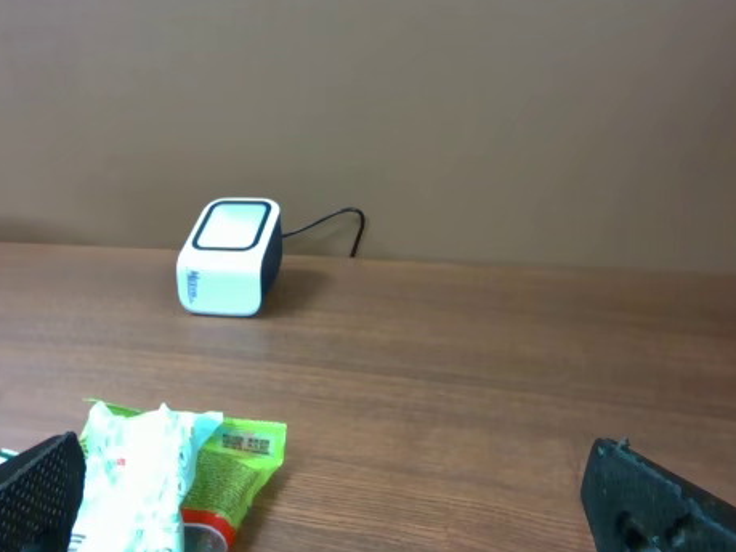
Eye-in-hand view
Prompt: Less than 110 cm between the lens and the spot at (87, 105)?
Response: Yep

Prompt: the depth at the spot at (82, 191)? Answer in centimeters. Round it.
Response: Approximately 67 cm

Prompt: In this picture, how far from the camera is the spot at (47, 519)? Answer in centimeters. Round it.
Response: Approximately 8 cm

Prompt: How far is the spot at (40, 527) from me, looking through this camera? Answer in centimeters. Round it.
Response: Approximately 8 cm

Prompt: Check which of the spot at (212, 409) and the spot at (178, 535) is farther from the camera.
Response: The spot at (212, 409)

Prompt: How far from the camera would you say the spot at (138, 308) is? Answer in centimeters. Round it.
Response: Approximately 54 cm

